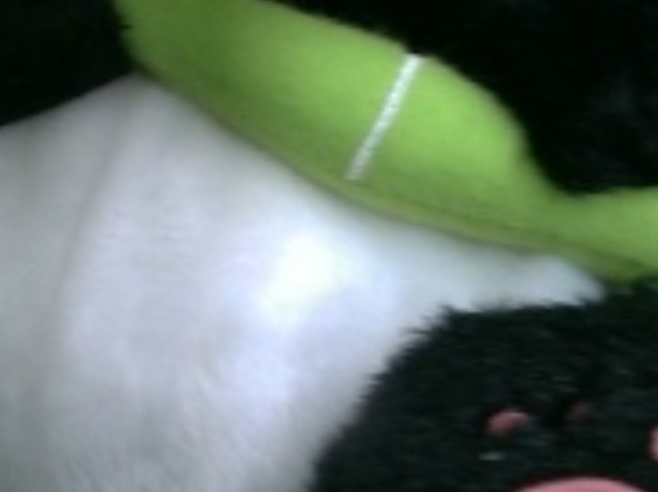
Find the real distance, not the image one, between the white belly @ <156, 368> and the spot at pixel <530, 249>. Use inches.
1.8
Could you estimate how far the white belly @ <156, 368> is from the camera (inches)?
3.5
Please tell me the depth of the spot at pixel <515, 278> as seen from the camera. Use inches.
3.8
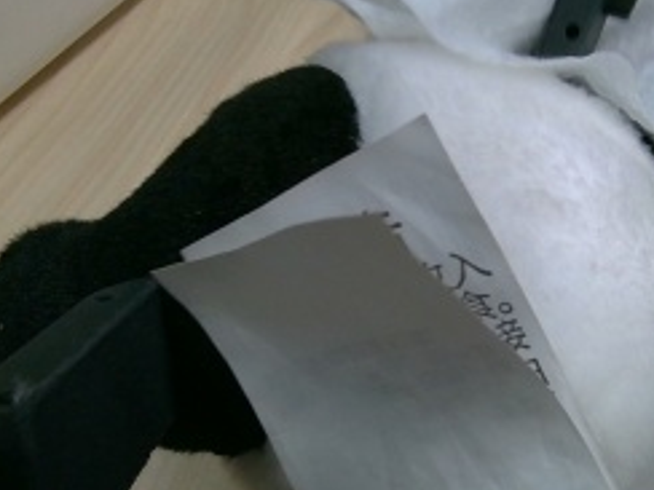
Find the real distance, not the image one, between the black plush limb @ <205, 223> and the white paper label @ <419, 384>. Use inches.
1.9
Could you estimate how far the spot at pixel <510, 258> is from the camera (inches)?
3.3
Please tell me the depth of the black plush limb @ <205, 223> as seen from the camera. Use inches.
4.0
